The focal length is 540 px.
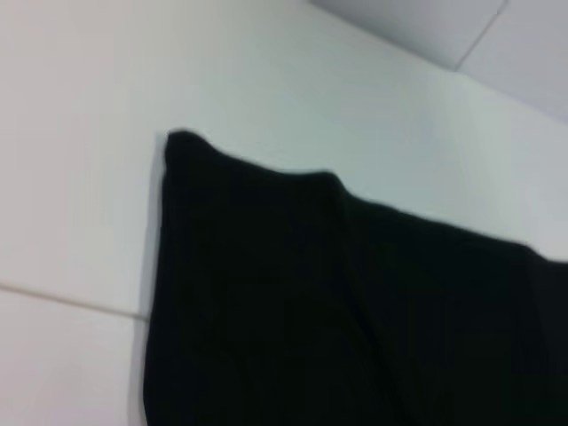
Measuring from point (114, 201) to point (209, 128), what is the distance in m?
0.123

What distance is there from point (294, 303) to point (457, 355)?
0.126 metres

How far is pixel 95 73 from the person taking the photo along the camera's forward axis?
0.409 meters

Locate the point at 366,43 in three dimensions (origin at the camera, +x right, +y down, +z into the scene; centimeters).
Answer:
(11.8, -23.2, 73.1)

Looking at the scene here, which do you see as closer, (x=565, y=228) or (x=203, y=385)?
(x=203, y=385)

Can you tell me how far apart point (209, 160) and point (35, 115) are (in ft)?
0.378

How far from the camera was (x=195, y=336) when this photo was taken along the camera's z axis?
287mm

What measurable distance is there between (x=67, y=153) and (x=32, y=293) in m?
0.106

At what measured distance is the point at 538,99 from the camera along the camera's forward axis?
87.8 centimetres

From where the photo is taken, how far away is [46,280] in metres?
0.274

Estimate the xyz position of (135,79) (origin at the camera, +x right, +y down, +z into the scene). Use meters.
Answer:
(-0.112, -0.108, 0.427)

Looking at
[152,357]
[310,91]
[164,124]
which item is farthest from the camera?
[310,91]

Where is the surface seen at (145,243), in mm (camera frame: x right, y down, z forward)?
(-78, 16, 320)

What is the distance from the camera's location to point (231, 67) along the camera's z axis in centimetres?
51.1

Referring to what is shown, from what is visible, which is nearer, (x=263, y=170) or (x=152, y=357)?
(x=152, y=357)

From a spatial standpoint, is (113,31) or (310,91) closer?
(113,31)

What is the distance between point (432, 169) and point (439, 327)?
0.736 feet

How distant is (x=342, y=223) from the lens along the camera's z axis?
419mm

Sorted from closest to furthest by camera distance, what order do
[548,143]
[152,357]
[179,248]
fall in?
[152,357], [179,248], [548,143]

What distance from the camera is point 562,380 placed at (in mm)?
406

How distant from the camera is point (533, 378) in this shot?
1.290 feet

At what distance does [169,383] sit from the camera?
0.864ft

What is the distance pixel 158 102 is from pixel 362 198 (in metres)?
0.185
